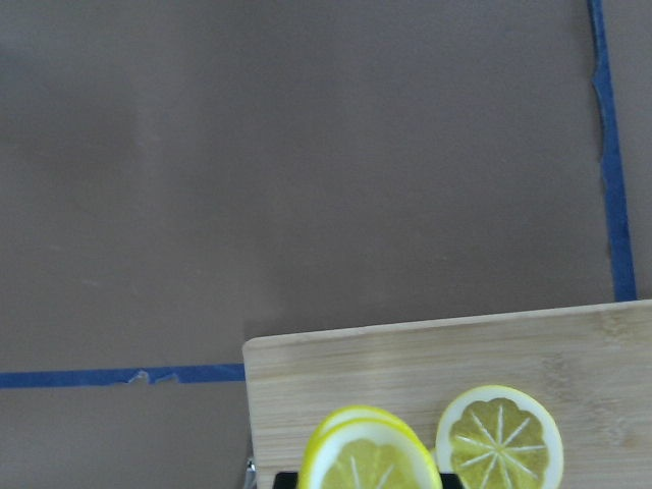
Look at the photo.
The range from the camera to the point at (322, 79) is 10.7 inches.
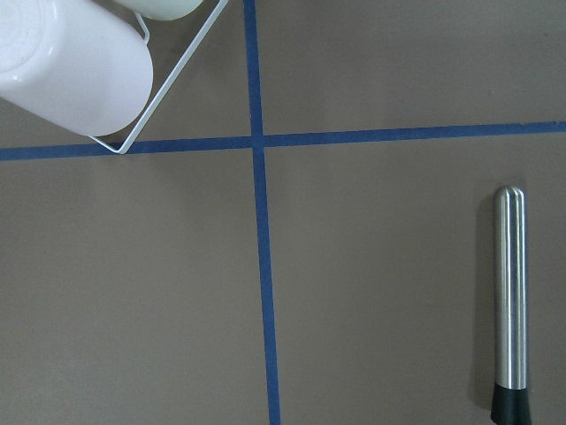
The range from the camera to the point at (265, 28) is 13.4 inches.
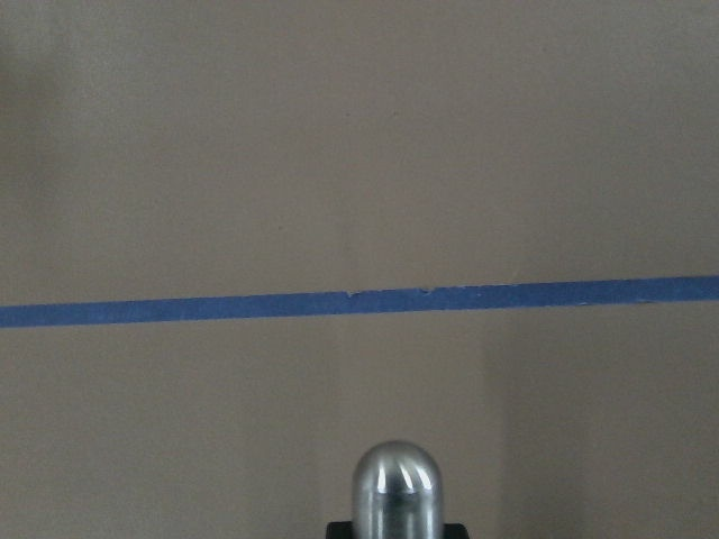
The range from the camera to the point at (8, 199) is 9.6 inches.
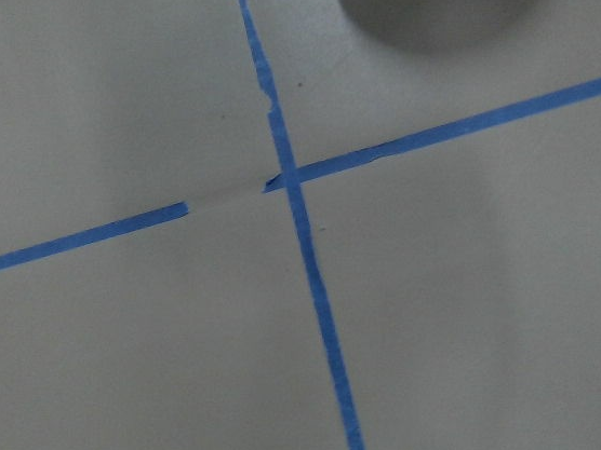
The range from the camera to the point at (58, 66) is 13.8 inches.
